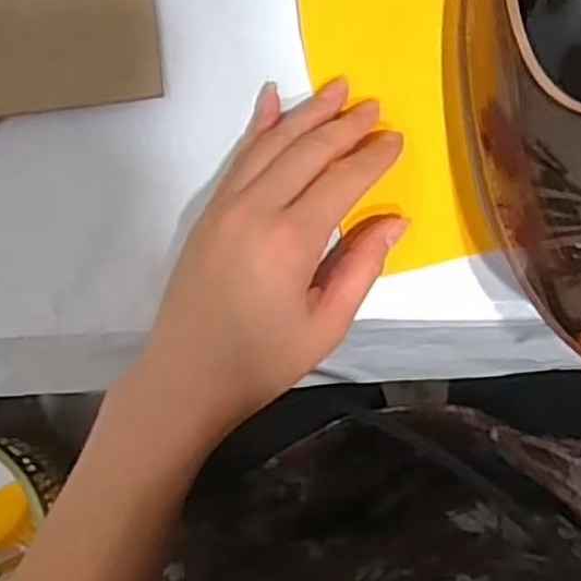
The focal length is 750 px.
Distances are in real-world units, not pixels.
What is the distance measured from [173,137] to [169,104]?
16mm

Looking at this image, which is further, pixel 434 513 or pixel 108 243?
pixel 434 513

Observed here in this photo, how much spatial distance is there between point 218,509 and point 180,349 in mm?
177

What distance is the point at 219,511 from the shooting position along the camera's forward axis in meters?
0.45

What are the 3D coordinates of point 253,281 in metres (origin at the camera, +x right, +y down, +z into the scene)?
(-0.014, -0.004, 0.291)

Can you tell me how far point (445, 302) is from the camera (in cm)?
36.0

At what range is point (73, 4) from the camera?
35.9cm

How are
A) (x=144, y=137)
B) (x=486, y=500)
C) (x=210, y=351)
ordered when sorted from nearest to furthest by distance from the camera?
(x=210, y=351), (x=144, y=137), (x=486, y=500)

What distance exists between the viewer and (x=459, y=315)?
0.36 m

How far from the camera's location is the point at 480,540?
38.3 cm

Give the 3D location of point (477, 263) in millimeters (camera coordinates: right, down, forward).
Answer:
(88, -13, 356)

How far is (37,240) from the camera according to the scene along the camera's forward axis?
1.168 feet

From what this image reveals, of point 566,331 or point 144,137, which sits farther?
point 144,137

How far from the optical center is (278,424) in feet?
1.49

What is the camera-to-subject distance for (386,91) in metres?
0.36

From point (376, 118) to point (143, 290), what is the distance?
0.447ft

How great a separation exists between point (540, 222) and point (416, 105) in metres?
0.09

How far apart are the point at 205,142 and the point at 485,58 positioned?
0.13 m

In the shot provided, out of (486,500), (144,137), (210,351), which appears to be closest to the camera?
(210,351)

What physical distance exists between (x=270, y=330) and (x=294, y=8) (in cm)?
16.4

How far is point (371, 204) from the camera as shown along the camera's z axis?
356mm

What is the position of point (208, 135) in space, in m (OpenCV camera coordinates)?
(-0.039, -0.075, 0.357)

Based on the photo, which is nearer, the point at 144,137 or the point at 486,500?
the point at 144,137
